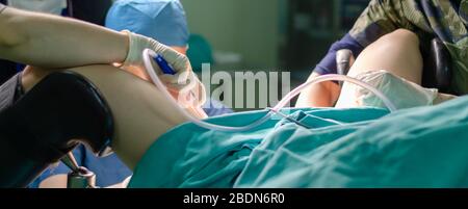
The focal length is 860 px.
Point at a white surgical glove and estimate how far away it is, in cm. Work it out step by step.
Position in the image: (178, 63)
Endpoints: (123, 31), (205, 100)
Span in pixels = √((205 - 123)² + (100 - 31)²) = 107 px
Real span ≈ 23.3 cm
Distance = focal length · real span / span in pixels = 860 · 23.3 / 107 = 187.3 cm
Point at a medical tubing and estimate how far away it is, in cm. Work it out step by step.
Position in the image: (269, 113)
Endpoints: (155, 84), (392, 103)
Span in pixels = √((392 - 155)² + (103 - 84)²) = 238 px
Real span ≈ 49.2 cm
Distance = focal length · real span / span in pixels = 860 · 49.2 / 238 = 177.8 cm
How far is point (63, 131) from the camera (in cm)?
173.2
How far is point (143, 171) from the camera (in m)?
1.757
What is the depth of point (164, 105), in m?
1.803
